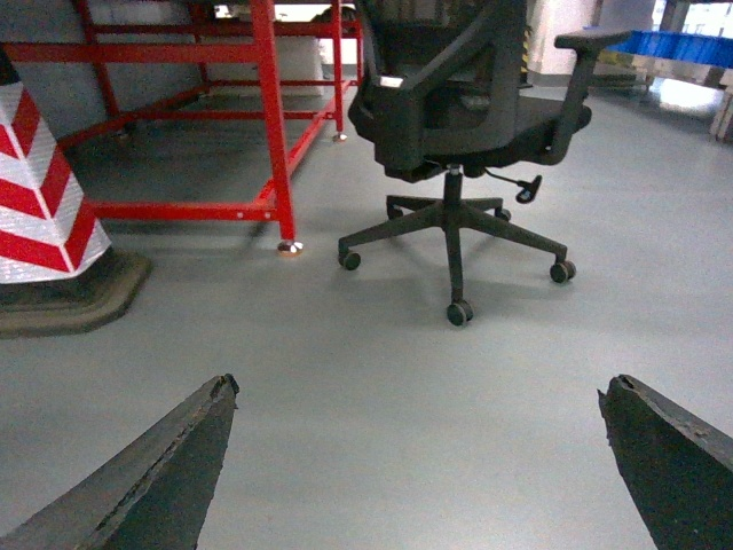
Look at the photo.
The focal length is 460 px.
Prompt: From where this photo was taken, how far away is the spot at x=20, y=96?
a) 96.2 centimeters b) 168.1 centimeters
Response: a

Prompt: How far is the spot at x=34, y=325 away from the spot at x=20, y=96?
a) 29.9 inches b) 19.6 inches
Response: b

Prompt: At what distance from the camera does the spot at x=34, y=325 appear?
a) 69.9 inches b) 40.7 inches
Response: b

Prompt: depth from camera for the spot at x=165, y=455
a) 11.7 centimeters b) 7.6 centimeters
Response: b

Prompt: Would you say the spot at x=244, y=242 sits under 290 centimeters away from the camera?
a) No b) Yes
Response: b

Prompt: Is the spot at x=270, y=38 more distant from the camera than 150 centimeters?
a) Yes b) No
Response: b

